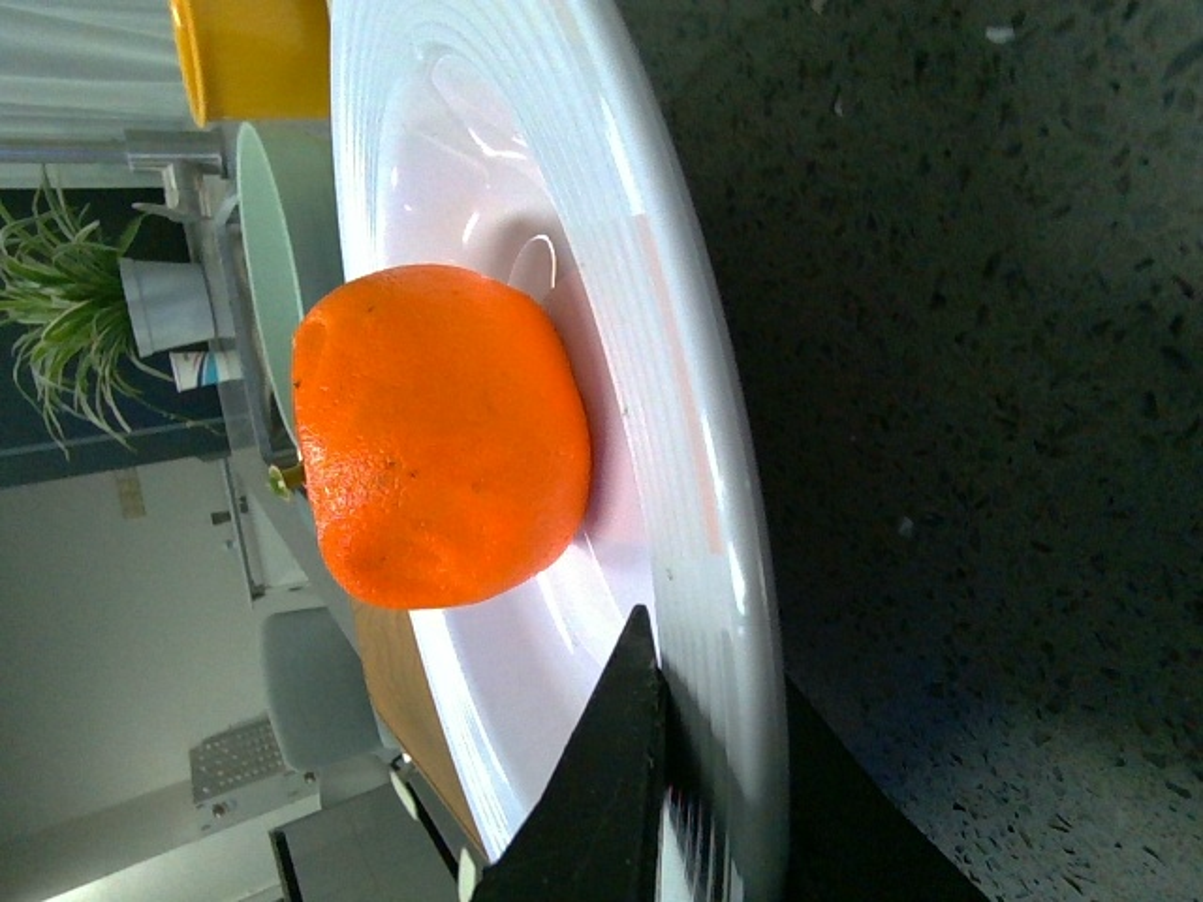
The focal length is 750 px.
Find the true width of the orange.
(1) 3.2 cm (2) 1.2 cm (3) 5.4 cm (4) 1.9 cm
3
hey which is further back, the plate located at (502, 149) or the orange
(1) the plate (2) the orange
1
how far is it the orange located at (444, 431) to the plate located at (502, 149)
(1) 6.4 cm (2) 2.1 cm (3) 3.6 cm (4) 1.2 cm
1
